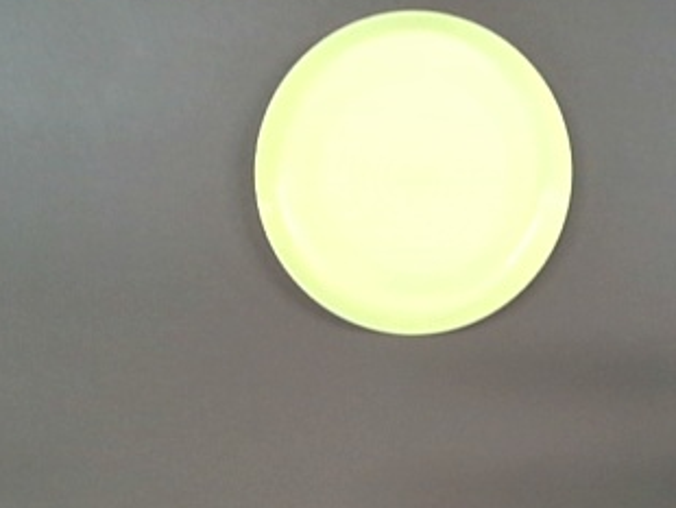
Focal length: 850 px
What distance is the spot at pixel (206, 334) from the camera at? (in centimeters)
52.7 cm
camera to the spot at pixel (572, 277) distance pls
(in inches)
20.3 in
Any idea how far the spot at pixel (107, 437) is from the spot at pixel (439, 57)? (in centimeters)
30.8 cm
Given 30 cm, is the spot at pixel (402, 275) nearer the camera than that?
nope
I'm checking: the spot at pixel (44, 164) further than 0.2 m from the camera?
yep
